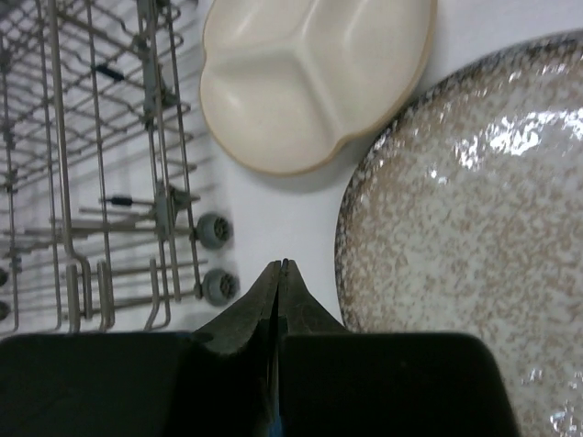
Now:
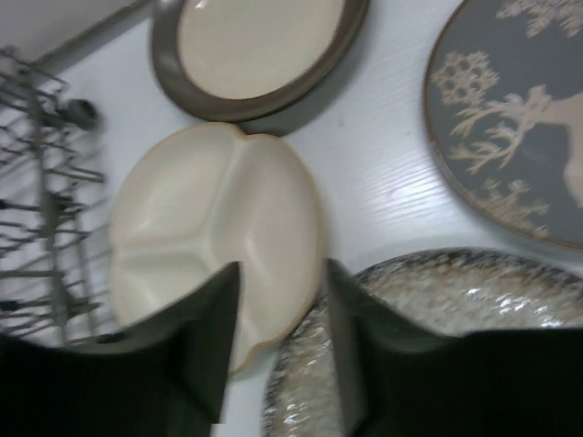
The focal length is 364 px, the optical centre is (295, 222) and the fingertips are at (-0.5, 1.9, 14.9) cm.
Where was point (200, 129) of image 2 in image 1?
out of view
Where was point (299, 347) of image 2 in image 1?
[388, 148]
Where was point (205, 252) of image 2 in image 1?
[299, 47]
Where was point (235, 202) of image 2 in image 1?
out of view
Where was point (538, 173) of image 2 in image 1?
out of view
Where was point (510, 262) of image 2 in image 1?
out of view
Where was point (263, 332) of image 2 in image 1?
[350, 126]
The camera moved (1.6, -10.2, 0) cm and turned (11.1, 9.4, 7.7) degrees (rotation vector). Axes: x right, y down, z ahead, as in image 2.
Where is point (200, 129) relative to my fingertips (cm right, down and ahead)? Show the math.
In image 1: out of view, so can't triangulate
Depth ≈ 32.6 cm
Right of the camera = (x - centre x) × depth / focal length = (200 - 295) × 32.6 / 364 = -8.5 cm
Down from the camera = (y - centre y) × depth / focal length = (129 - 222) × 32.6 / 364 = -8.3 cm
From the fingertips = (right, down, depth) - fingertips = (-8.5, -8.3, 32.6) - (-0.5, 1.9, 14.9) = (-8.0, -10.2, 17.7) cm
Between the fingers? no
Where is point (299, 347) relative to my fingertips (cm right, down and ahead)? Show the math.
In image 1: (388, 148)
Lens distortion: small
Corrected for the turn = (388, 148) rotated by (-11.1, -9.4, -7.7) degrees = (320, 213)
Shift in y = 213 - 347 = -134 px
Pixels from centre = 213 - 222 = -9 px
Depth = (focal length × move down - pixels from centre × move ahead) / shift = (364 × (-10.2) - (-9) × 0) / (-134) = (-3712.8 - 0) / (-134) = -3712.8 / (-134) = 27.7 cm
Right of the camera = (x - centre x) × depth / focal length = (299 - 295) × 27.7 / 364 = 0.3 cm
Down from the camera = (y - centre y) × depth / focal length = (347 - 222) × 27.7 / 364 = 9.5 cm
From the fingertips = (right, down, depth) - fingertips = (0.3, 9.5, 27.7) - (-0.5, 1.9, 14.9) = (0.8, 7.6, 12.8) cm
Between the fingers? no
